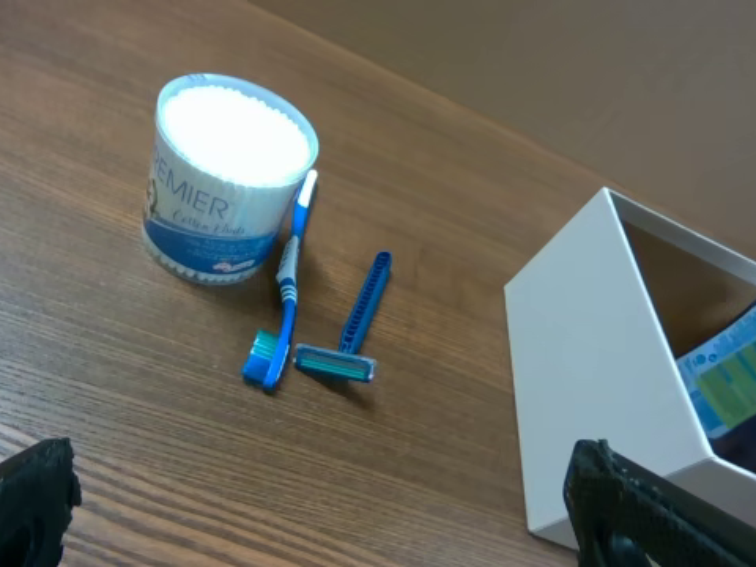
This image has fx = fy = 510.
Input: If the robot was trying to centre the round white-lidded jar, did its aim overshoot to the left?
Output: no
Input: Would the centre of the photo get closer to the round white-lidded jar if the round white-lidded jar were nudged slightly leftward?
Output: no
